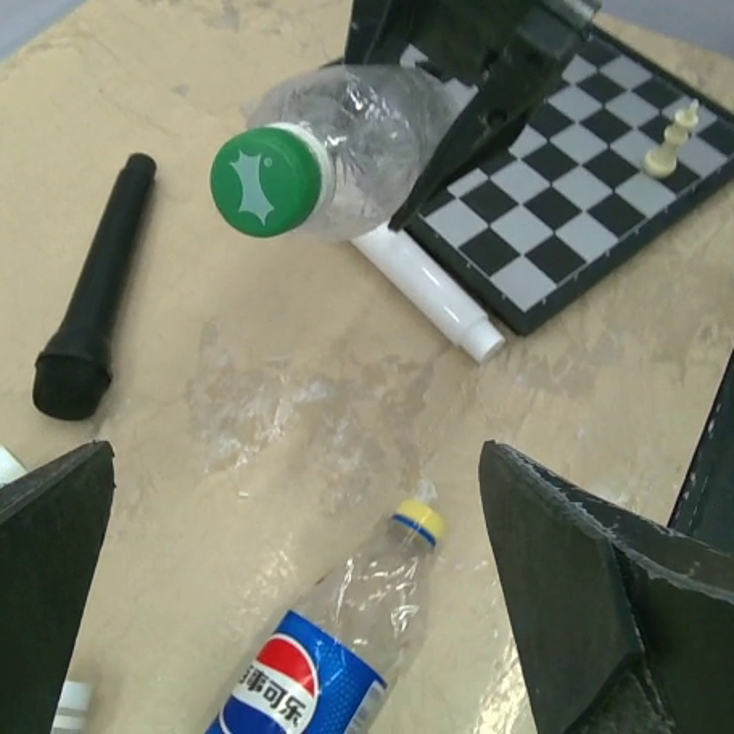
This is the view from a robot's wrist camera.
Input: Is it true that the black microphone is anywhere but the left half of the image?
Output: no
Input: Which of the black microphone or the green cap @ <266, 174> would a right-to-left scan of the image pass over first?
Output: the green cap
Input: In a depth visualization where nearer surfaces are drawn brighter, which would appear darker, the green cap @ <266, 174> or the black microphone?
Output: the black microphone
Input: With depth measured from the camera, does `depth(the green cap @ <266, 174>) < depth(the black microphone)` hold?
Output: yes
